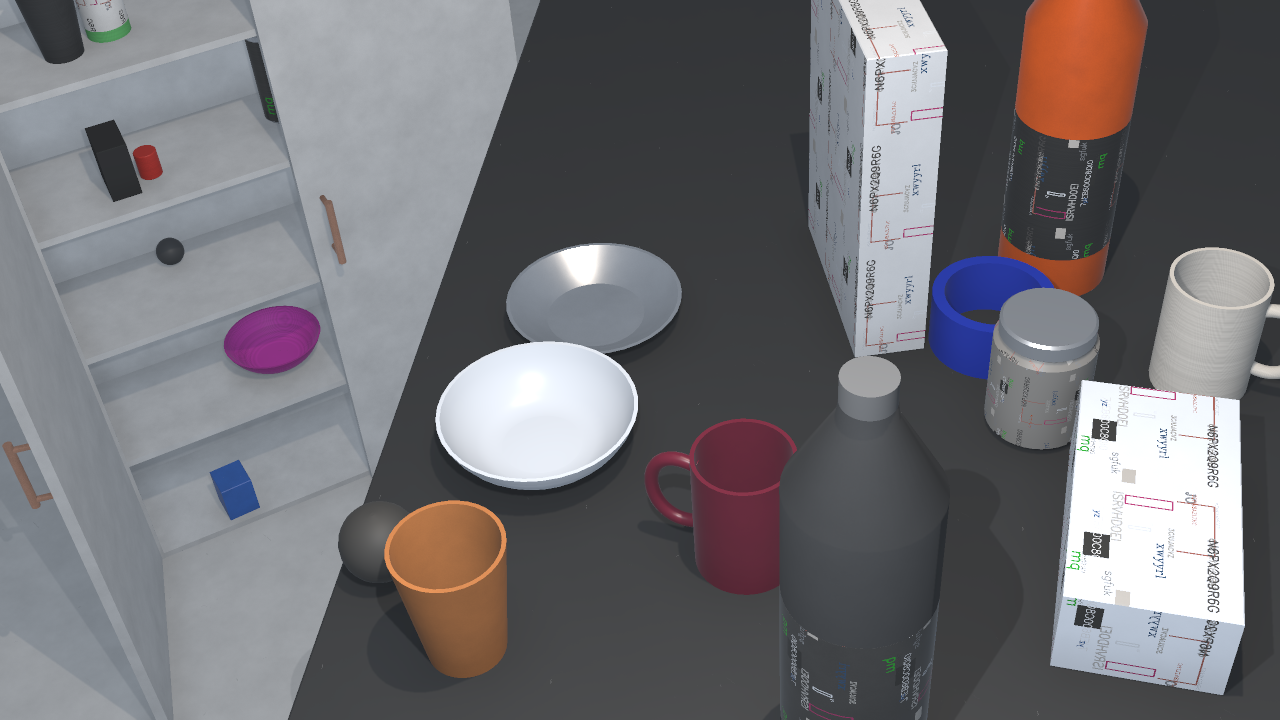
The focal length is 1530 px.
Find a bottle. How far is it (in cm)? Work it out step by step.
Pixel: (860, 558)
Opposite edges: (779, 538), (945, 538)
Span in pixels = 945 − 779 = 166 px
Actual span ≈ 8.5 cm
Distance from the camera = focal length × actual span ÷ span in pixels = 1530 × 8.5 ÷ 166 = 78.3 cm
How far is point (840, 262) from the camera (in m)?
1.224
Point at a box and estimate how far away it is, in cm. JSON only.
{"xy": [875, 164], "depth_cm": 109.5}
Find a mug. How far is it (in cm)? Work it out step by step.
Pixel: (729, 517)
Opposite edges: (705, 579), (725, 421)
Span in pixels = √((725 − 705)² + (579 − 421)²) = 159 px
Actual span ≈ 11.1 cm
Distance from the camera = focal length × actual span ÷ span in pixels = 1530 × 11.1 ÷ 159 = 106.8 cm
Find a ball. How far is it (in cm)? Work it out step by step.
Pixel: (369, 539)
Opposite edges: (360, 578), (379, 501)
Span in pixels = √((379 − 360)² + (578 − 501)²) = 79 px
Actual span ≈ 5.4 cm
Distance from the camera = focal length × actual span ÷ span in pixels = 1530 × 5.4 ÷ 79 = 104.6 cm
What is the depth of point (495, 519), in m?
0.974
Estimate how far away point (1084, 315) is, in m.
1.083
